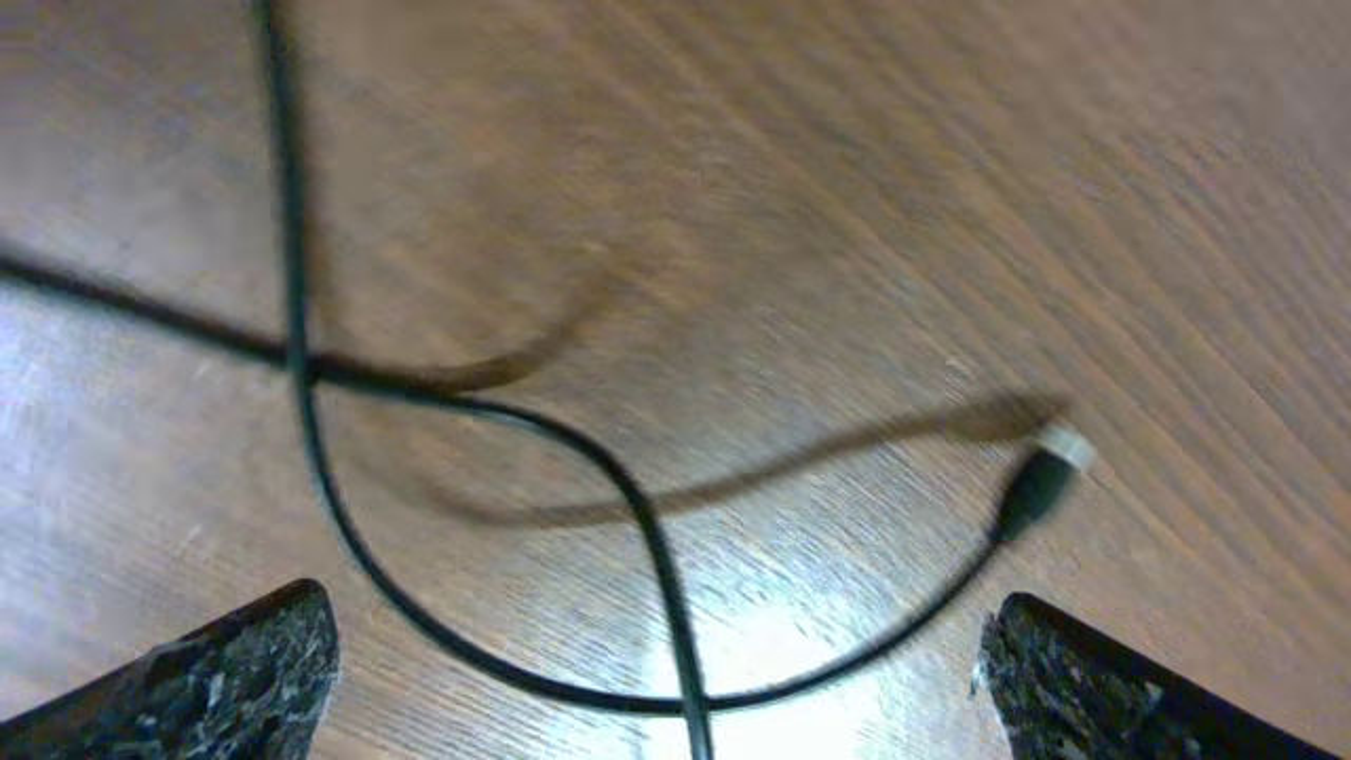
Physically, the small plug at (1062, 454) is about 0.028 meters in length.
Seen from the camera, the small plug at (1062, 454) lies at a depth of 0.145 meters.
